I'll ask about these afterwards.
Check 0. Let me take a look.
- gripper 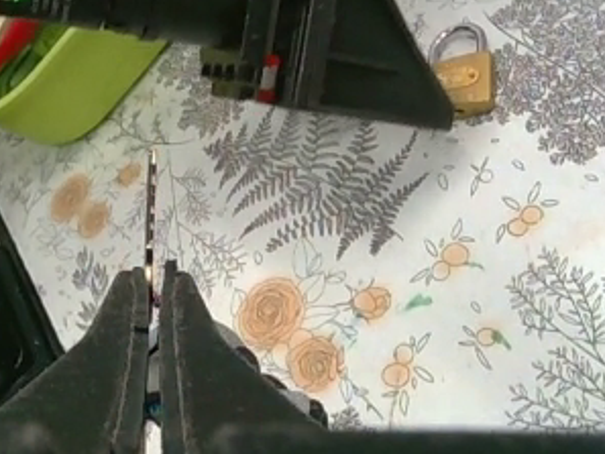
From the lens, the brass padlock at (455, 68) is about 0.416 metres away.
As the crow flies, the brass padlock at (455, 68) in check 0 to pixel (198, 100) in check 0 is 0.188 metres.
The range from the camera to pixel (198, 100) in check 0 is 0.536 metres.
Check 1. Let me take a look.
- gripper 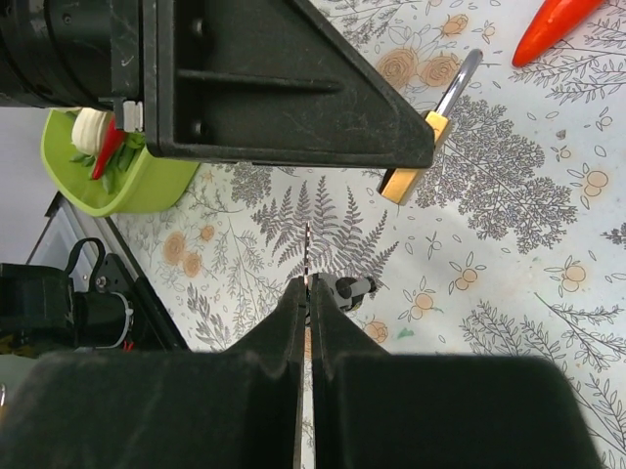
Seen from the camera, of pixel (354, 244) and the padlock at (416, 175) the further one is pixel (354, 244).
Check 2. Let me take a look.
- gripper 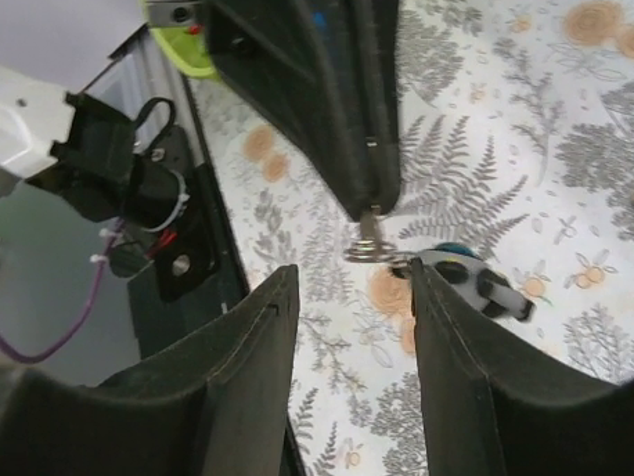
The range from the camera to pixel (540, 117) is 0.366 metres.
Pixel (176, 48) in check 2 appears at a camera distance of 0.567 metres.
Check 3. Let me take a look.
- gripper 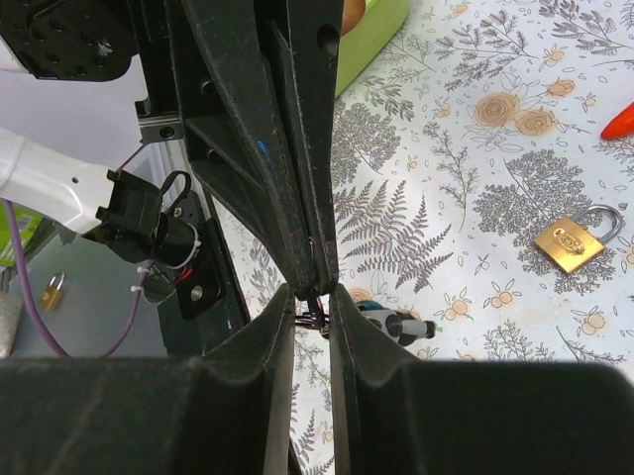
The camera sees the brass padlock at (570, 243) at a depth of 0.291 metres.
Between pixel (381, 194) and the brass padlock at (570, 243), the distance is 0.179 metres.
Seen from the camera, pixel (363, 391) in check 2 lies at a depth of 0.377 metres.
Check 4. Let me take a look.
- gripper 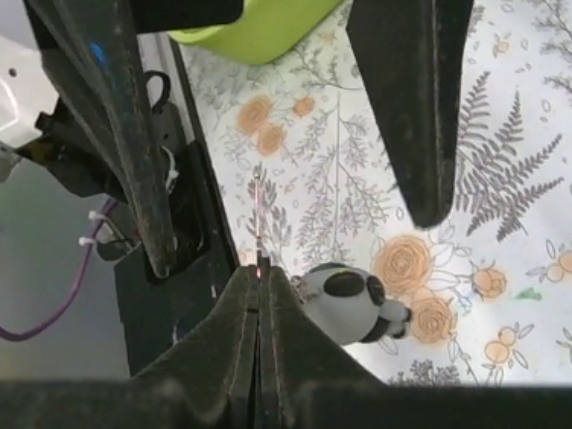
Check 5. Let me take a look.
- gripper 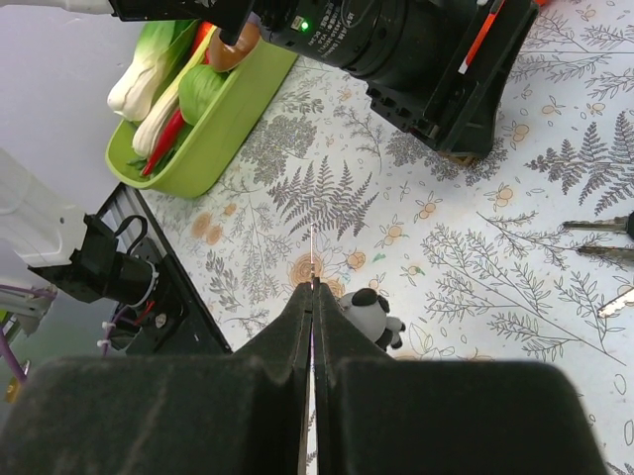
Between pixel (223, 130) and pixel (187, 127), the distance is 0.108 metres.
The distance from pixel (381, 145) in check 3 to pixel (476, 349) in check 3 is 0.237 metres.
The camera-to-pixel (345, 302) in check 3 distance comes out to 0.118 metres.
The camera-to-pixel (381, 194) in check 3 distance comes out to 0.410 metres.
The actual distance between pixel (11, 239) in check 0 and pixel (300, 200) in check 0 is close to 0.260 metres.
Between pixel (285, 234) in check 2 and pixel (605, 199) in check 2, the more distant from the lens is pixel (285, 234) in check 2.
